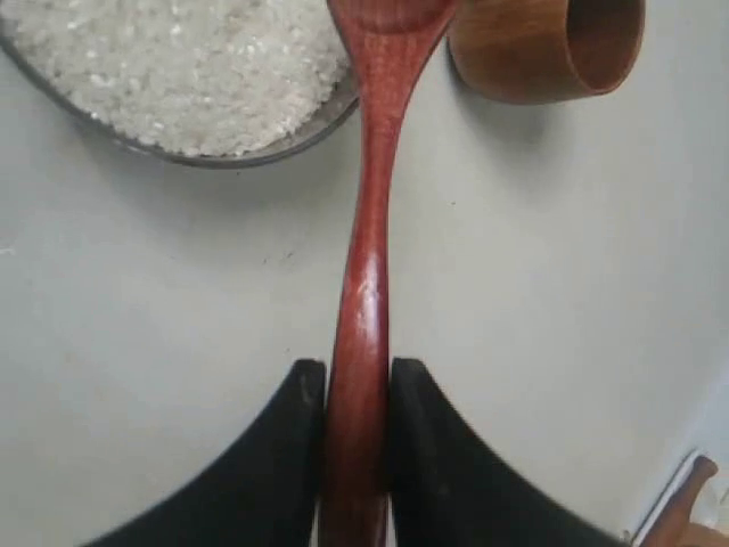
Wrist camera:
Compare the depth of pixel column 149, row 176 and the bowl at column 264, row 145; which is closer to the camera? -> the bowl at column 264, row 145
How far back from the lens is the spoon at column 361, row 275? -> 10.9 centimetres
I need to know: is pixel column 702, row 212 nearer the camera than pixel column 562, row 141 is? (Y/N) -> N
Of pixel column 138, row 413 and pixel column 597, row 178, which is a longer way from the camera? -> pixel column 597, row 178
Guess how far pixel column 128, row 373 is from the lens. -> 24.3 centimetres
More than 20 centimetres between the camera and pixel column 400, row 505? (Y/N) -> N
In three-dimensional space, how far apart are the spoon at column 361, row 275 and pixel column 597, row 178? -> 36.3 centimetres
